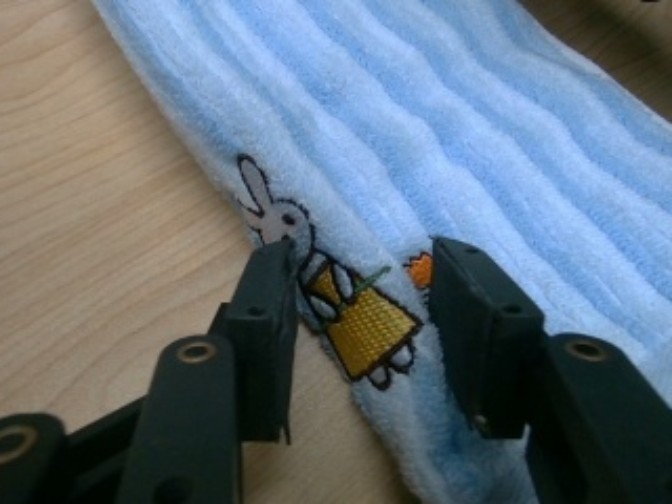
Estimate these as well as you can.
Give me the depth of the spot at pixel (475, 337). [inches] About 3.0 inches from the camera.
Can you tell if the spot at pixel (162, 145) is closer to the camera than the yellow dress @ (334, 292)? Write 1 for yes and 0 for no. 0
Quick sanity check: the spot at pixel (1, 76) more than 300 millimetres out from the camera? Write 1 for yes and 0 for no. 0
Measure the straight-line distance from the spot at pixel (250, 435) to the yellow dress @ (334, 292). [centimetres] It's about 3.2 centimetres.
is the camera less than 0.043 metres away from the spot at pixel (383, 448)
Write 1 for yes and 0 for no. 0
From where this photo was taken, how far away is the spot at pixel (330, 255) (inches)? The depth is 3.7 inches.
